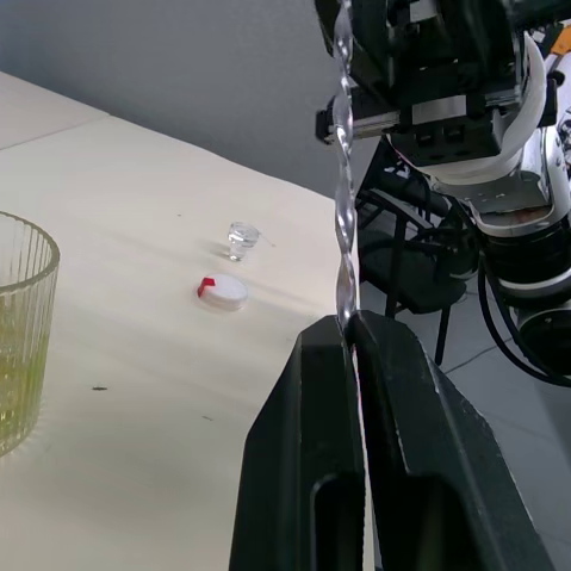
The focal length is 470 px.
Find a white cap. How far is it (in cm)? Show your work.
Pixel: (222, 291)
Edges: (202, 283), (246, 301)
Size in the image = √((246 - 202)² + (301 - 283)²) = 48 px
Physical size ≈ 3.8 cm
Distance from the camera = focal length × physical size / size in the image = 470 × 3.8 / 48 = 37.2 cm
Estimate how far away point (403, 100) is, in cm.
16.9
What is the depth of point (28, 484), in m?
0.208
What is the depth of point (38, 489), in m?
0.207
